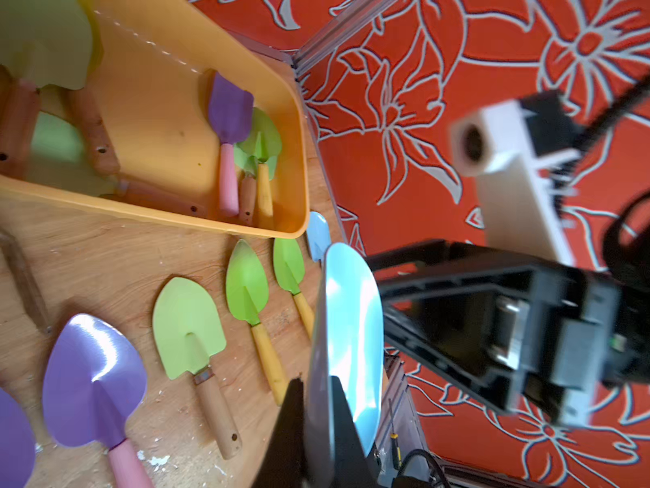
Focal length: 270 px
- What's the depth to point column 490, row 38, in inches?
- 18.4 in
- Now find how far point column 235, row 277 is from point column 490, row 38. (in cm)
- 55.6 cm
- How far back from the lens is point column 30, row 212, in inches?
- 8.7 in
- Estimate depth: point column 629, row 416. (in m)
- 0.513 m
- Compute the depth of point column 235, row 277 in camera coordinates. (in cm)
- 36.4 cm
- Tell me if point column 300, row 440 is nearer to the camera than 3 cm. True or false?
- false
